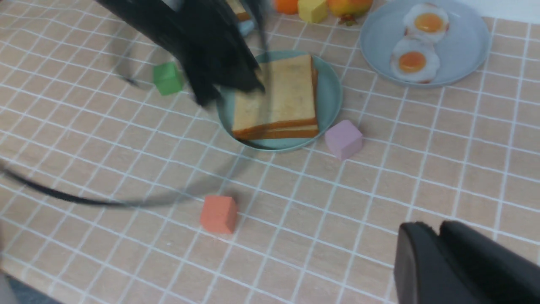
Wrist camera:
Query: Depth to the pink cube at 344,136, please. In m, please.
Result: 0.495 m
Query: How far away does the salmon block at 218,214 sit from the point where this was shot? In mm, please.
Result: 464 mm
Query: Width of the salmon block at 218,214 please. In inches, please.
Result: 1.7 in
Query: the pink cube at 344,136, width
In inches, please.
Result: 1.7 in
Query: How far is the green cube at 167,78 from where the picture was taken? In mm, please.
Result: 593 mm
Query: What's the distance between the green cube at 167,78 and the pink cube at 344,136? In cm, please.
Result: 29.0 cm
